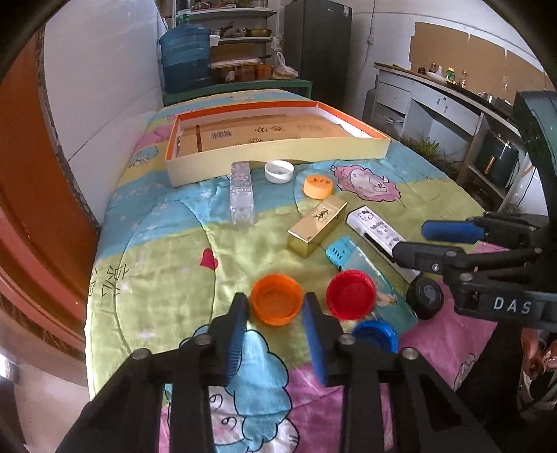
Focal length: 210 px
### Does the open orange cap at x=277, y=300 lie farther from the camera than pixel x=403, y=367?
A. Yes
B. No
A. Yes

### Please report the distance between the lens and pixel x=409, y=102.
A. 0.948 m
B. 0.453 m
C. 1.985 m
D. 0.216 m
A. 0.948 m

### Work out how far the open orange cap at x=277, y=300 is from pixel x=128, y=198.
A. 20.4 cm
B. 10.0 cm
A. 20.4 cm

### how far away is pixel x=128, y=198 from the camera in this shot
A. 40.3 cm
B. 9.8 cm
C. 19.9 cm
C. 19.9 cm

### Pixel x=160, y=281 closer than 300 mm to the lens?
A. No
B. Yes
B. Yes

